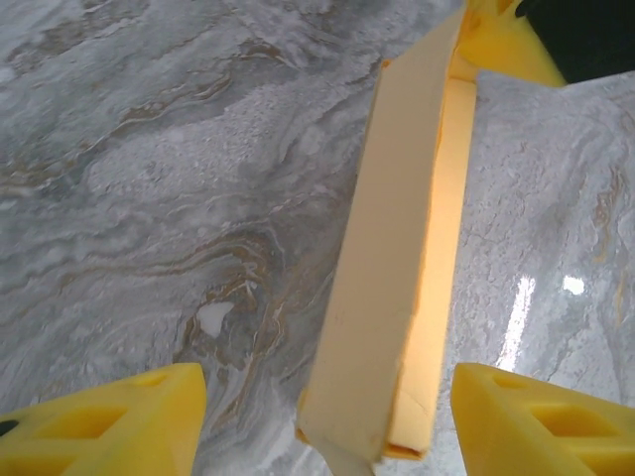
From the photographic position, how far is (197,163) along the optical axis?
0.26 meters

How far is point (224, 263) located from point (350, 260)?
13.1 centimetres

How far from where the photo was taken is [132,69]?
0.923ft

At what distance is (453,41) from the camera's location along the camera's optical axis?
0.13 metres

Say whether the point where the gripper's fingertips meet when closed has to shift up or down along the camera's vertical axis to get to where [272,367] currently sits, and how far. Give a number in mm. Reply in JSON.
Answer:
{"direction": "down", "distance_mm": 38}

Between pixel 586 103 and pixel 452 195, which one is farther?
pixel 586 103

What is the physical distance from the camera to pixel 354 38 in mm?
301

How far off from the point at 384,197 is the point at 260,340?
13.5 centimetres

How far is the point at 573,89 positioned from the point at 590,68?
209 millimetres

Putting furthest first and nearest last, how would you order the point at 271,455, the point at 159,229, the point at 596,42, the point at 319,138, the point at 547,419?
1. the point at 319,138
2. the point at 159,229
3. the point at 271,455
4. the point at 596,42
5. the point at 547,419

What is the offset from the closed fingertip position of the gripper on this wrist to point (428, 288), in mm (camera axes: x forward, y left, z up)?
(35, -34, 19)

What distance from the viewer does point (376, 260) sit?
0.381ft

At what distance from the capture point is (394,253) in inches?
4.36

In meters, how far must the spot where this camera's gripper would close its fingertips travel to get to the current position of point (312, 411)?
0.03

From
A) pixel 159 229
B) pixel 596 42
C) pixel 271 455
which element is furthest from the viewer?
pixel 159 229

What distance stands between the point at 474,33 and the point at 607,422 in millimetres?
126

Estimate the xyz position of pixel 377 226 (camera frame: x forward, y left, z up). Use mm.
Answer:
(122, -17, 4)

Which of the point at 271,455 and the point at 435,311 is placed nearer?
the point at 435,311

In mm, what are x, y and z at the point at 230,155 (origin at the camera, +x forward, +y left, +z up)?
(263, 62, 56)

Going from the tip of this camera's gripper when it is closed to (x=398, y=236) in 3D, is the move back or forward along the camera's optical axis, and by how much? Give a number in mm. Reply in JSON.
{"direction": "forward", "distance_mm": 19}

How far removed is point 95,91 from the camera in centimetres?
27.4

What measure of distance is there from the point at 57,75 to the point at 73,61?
0.052ft

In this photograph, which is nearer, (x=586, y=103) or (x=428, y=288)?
(x=428, y=288)

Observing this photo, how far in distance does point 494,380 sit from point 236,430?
0.558 feet

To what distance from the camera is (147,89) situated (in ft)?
0.91

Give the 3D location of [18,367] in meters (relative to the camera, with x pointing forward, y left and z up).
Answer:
(0.213, 0.168, -0.071)

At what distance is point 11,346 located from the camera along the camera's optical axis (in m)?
0.22
